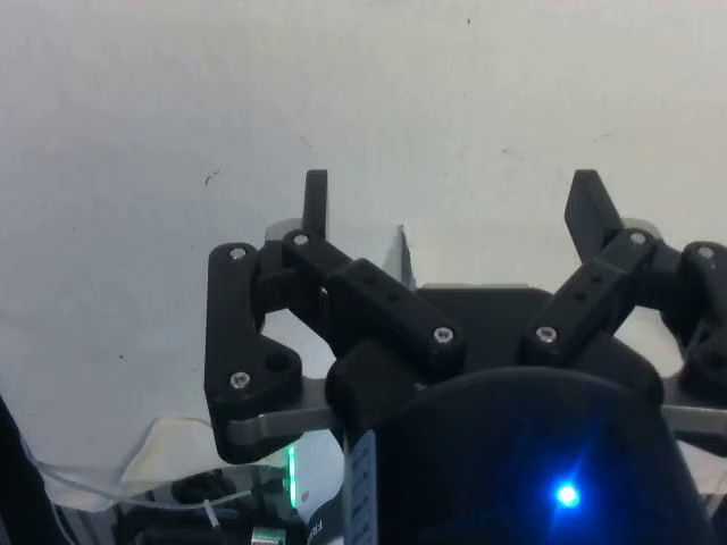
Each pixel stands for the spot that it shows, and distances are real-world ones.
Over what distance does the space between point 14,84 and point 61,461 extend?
413 millimetres

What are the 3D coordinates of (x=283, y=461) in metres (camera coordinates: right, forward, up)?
(-0.081, 0.684, -0.175)

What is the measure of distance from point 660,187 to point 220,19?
0.361 meters

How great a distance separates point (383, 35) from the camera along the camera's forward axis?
466 mm

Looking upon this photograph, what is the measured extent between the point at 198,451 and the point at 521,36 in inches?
19.57

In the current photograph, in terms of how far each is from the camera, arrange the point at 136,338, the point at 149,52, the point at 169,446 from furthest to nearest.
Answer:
1. the point at 169,446
2. the point at 136,338
3. the point at 149,52

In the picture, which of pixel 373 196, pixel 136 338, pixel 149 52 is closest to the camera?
pixel 149 52

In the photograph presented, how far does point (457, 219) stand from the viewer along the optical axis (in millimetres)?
565

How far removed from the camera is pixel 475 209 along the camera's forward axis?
0.560 meters

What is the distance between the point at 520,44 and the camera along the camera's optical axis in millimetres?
478

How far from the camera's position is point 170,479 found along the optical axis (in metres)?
0.734

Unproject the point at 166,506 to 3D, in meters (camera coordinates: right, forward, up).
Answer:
(-0.211, 0.737, -0.235)

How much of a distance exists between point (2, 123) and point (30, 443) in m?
0.357

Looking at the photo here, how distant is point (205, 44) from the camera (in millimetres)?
461

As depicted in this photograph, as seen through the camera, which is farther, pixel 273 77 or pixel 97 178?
pixel 97 178

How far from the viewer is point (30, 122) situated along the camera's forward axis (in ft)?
1.596

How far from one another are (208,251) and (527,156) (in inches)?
10.46

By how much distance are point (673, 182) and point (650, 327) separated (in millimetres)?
150

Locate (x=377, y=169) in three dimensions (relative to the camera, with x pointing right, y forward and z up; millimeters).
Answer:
(9, 530, 88)

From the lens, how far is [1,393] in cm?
65.3

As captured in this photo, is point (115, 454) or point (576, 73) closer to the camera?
point (576, 73)

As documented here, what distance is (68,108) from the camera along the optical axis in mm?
482

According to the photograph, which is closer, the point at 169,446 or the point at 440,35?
the point at 440,35
